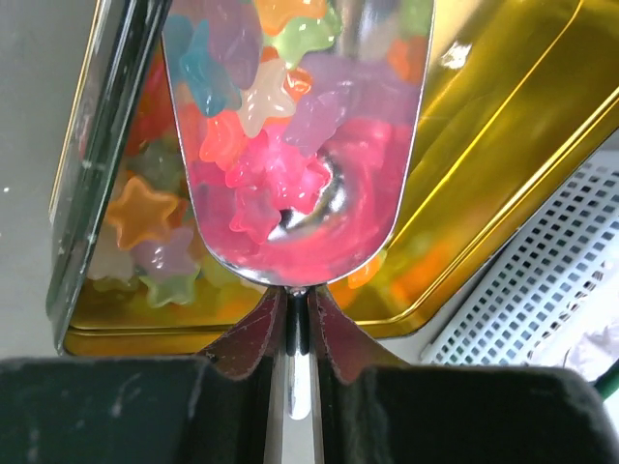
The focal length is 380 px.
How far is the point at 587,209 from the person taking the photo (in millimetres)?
329

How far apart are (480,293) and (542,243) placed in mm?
75

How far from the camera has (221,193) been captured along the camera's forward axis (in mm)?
123

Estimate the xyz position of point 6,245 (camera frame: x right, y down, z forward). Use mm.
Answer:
(-127, 4, 157)

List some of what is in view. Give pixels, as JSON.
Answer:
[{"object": "gold tin", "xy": [484, 194]}]

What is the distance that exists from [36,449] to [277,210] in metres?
0.098

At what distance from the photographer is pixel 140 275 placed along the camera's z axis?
19.0cm

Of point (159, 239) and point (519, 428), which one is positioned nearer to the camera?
point (519, 428)

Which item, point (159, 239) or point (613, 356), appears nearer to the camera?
point (159, 239)

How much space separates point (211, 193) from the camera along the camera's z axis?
0.402 ft

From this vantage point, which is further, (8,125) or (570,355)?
(570,355)

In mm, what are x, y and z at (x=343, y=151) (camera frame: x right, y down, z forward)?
(11, -27, 121)

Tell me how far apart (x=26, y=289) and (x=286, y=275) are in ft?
0.429

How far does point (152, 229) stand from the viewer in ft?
0.583

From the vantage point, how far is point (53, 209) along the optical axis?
15.7 cm

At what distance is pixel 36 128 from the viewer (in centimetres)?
14.2

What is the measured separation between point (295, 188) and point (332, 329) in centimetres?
4.8

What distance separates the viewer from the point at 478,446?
0.030 m
